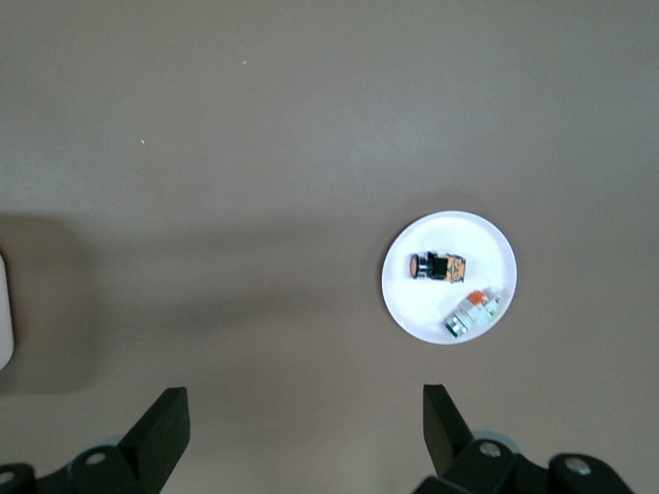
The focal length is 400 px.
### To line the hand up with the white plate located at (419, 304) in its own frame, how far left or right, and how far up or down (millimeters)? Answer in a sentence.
Shift 137 mm right and 63 mm down.

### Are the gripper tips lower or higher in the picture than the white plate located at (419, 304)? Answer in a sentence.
In the picture, the gripper tips appear lower than the white plate located at (419, 304).

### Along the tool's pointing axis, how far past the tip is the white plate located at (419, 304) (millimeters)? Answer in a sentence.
It's 388 mm.

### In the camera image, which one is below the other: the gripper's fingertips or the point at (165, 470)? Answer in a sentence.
The point at (165, 470) appears below the gripper's fingertips in the camera image.

